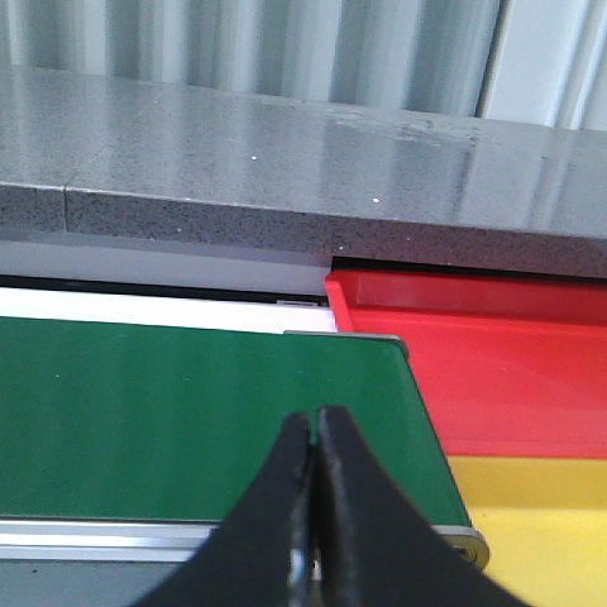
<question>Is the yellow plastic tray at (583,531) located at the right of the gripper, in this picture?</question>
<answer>Yep.</answer>
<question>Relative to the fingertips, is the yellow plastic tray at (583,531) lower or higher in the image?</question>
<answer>The yellow plastic tray at (583,531) is lower in the image.</answer>
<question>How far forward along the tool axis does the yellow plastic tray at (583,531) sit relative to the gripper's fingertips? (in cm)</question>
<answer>18.8 cm from the fingertips.</answer>
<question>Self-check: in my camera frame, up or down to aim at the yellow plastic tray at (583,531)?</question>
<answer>Down, in the image.</answer>
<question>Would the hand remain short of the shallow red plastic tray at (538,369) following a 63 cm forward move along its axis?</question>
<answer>Nope.</answer>
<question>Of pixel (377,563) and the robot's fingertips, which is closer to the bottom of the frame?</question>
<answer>Pixel (377,563) is closer to the bottom edge than the robot's fingertips.</answer>
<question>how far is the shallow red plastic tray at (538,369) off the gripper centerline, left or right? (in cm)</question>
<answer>Around 17.9 cm right.</answer>
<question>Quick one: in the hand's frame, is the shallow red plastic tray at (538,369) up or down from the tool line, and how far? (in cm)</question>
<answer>It's 17.0 cm down.</answer>
